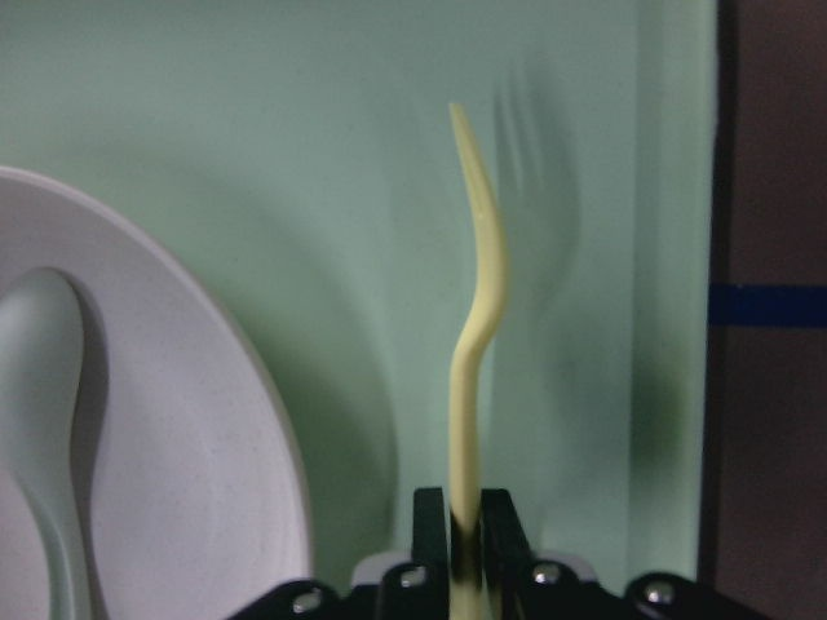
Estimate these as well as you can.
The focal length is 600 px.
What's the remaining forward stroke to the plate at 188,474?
Something like 2.4 cm.
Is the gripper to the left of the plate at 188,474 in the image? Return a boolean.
False
